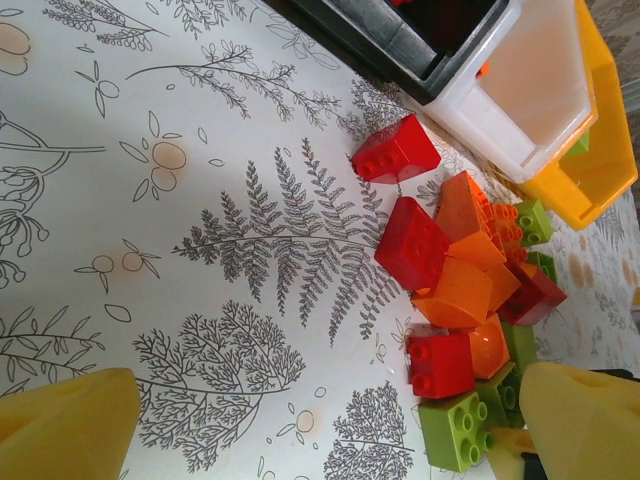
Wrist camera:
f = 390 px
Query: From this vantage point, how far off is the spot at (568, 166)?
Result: 0.384 m
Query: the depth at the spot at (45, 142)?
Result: 0.124 m
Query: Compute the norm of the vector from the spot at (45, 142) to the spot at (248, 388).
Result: 0.111 m
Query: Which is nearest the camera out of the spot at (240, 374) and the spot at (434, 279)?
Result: the spot at (240, 374)
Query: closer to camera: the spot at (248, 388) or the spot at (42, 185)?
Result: the spot at (42, 185)
